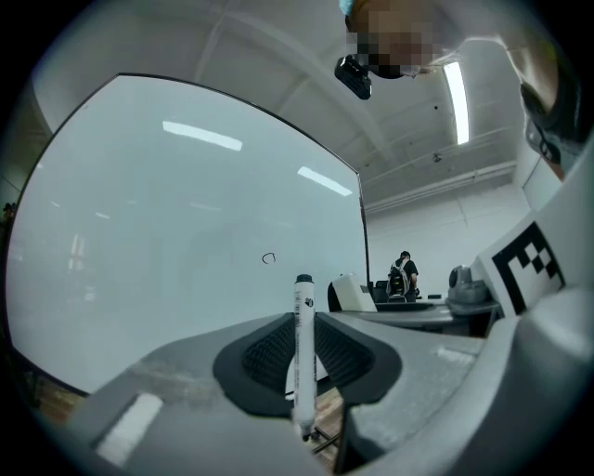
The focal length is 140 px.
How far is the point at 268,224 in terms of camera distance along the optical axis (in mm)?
364

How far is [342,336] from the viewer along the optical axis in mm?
70

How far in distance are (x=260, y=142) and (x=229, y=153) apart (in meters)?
0.124

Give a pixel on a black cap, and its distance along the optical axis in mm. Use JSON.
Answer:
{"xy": [304, 278], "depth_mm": 116}

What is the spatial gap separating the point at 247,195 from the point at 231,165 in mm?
97

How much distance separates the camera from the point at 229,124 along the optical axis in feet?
1.103

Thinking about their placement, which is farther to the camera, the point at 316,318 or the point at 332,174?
the point at 332,174

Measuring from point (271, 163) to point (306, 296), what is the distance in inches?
16.71

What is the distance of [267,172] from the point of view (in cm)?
39.2

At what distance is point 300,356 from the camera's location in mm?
94

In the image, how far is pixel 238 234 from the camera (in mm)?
311

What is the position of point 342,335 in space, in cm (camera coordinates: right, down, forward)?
(2.5, 5.5, 7.0)

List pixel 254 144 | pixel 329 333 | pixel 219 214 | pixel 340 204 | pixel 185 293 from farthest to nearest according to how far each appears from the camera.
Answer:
pixel 340 204 → pixel 254 144 → pixel 219 214 → pixel 185 293 → pixel 329 333

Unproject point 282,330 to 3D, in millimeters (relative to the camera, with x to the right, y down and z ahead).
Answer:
(-11, 62, 86)

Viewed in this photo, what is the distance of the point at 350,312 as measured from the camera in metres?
0.111

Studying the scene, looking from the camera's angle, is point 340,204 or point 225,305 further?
point 340,204

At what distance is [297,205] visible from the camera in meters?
0.437

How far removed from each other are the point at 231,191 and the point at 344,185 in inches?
21.47
